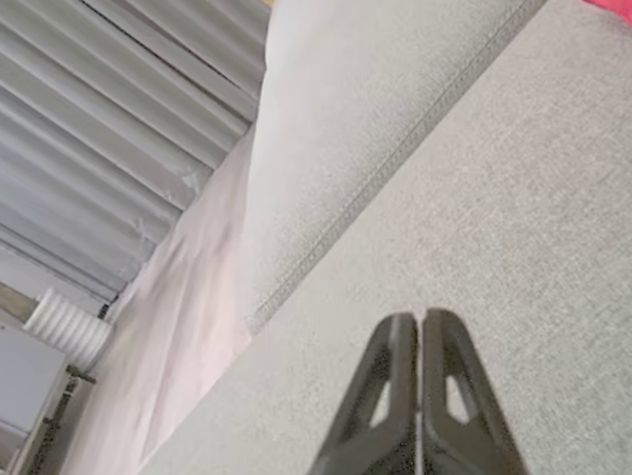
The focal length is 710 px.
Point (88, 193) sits 4.18 m from the camera.
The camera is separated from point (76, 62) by 3.89 m.
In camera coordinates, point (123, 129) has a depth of 4.04 m.
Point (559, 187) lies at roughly 0.25 m from the camera.
